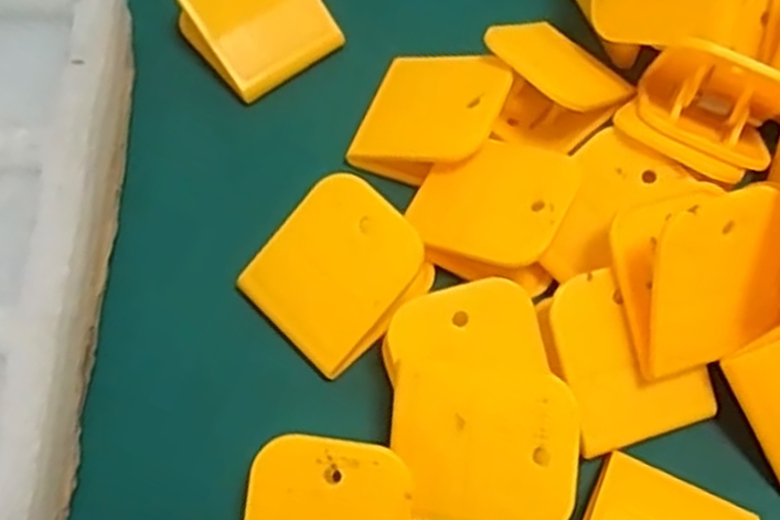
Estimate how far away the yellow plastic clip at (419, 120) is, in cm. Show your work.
Edge pixels: (479, 55), (413, 184)
Real size: about 5.2 cm
Size in the image = sqrt((479 - 413)^2 + (184 - 55)^2) = 145 px
Focal length: about 880 px
Depth = focal length * real size / size in the image = 880 * 5.2 / 145 = 31.6 cm
